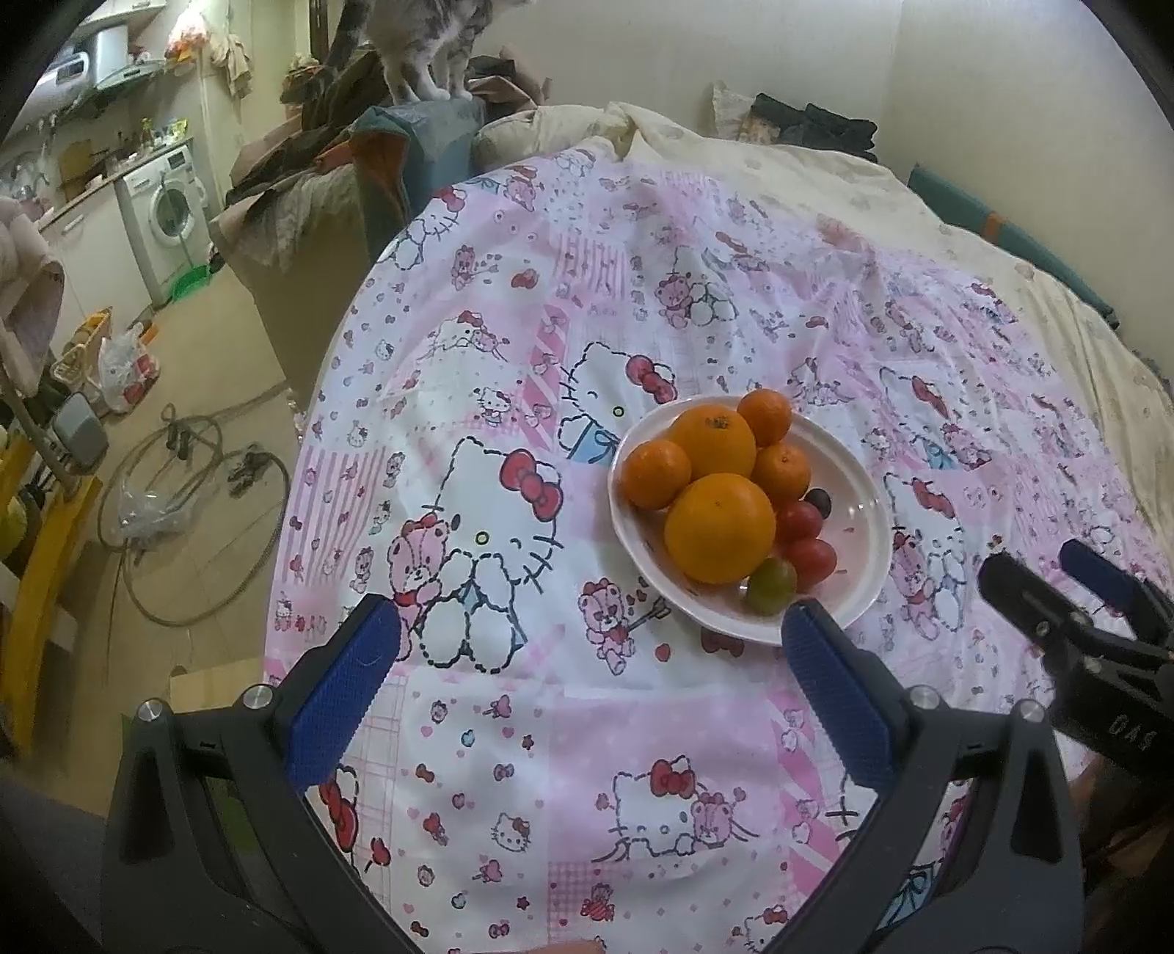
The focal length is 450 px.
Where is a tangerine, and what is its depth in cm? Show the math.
Pixel: (719, 528)
Opposite edges: (682, 491), (757, 566)
Apparent span = sqrt((757 - 682)**2 + (566 - 491)**2) = 106 px
Actual span ~ 5.9 cm
Depth = focal length * actual span / apparent span = 450 * 5.9 / 106 = 25.0 cm
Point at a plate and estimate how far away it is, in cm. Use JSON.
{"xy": [858, 528], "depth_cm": 27.8}
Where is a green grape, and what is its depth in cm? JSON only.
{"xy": [772, 584], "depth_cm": 23.6}
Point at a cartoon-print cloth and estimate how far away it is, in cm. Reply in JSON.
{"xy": [564, 759], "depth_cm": 18.0}
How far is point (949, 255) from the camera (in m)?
0.722
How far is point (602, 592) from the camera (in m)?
0.241
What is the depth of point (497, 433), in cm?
28.2
